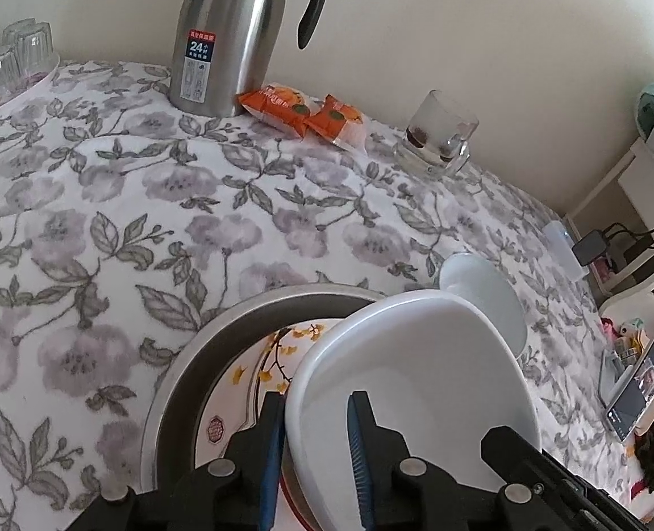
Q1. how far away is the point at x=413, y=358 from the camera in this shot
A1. ~5.9in

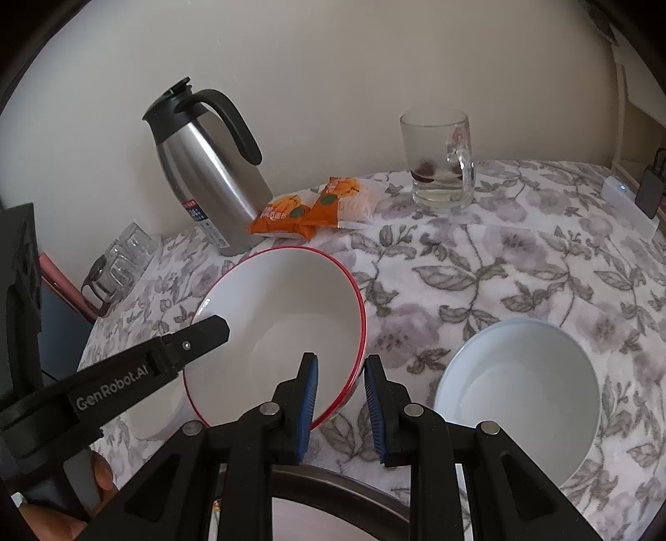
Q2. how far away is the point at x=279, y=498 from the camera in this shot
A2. ~4.3in

